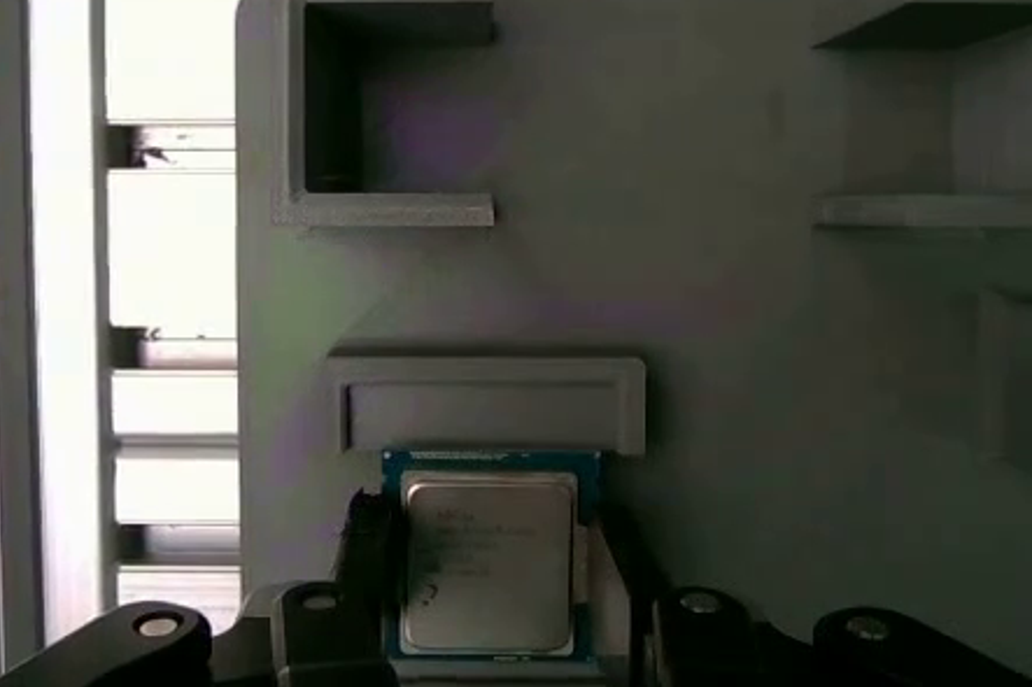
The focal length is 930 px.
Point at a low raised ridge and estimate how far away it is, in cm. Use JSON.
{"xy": [485, 401], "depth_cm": 16.6}
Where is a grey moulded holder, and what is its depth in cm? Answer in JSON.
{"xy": [714, 322], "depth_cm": 17.4}
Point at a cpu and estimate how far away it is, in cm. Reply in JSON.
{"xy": [485, 583], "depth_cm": 15.6}
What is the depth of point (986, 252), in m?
0.173
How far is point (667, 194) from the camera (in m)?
0.173
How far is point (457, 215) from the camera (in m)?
0.141
